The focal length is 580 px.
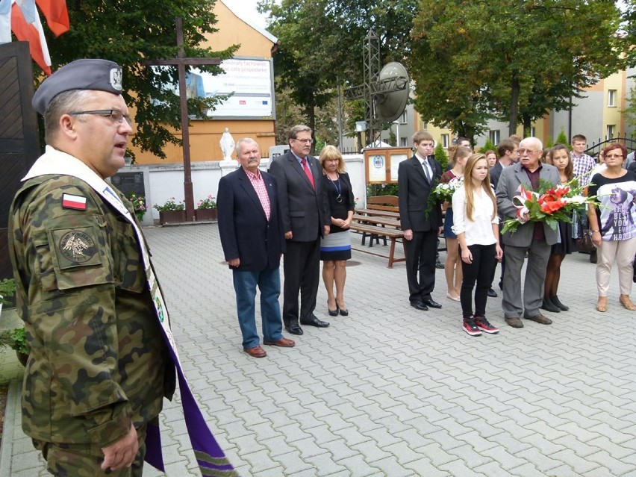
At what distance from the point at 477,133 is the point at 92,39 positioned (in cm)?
2470

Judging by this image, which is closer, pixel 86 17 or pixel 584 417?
pixel 584 417

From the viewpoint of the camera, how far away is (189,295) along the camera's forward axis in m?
8.37

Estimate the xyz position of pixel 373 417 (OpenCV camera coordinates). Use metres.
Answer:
(0.40, 1.29, 4.21)

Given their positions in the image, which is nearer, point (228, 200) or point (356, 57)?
point (228, 200)

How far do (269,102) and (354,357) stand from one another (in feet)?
83.5

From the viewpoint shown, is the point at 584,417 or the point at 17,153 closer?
the point at 584,417

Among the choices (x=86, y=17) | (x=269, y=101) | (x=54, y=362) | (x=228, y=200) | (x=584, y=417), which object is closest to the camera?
(x=54, y=362)

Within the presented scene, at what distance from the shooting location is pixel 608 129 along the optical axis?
144ft

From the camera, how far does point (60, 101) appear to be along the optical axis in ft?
6.43

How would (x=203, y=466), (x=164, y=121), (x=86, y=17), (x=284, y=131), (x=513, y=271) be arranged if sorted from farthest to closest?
(x=284, y=131) → (x=164, y=121) → (x=86, y=17) → (x=513, y=271) → (x=203, y=466)

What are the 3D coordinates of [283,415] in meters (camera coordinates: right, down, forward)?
(-0.26, 1.30, 4.30)

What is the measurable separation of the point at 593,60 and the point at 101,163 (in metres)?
24.6

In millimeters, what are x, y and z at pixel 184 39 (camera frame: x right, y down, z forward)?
(-4253, -6338, 18656)

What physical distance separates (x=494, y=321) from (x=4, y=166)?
19.1ft

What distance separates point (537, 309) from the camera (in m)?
6.57

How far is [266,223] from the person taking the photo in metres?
5.55

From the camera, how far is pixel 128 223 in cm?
204

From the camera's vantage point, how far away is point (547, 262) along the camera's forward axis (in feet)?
21.7

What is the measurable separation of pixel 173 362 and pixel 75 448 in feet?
1.43

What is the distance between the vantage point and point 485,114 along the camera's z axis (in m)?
31.9

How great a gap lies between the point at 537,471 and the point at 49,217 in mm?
3016

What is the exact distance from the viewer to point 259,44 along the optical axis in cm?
2995
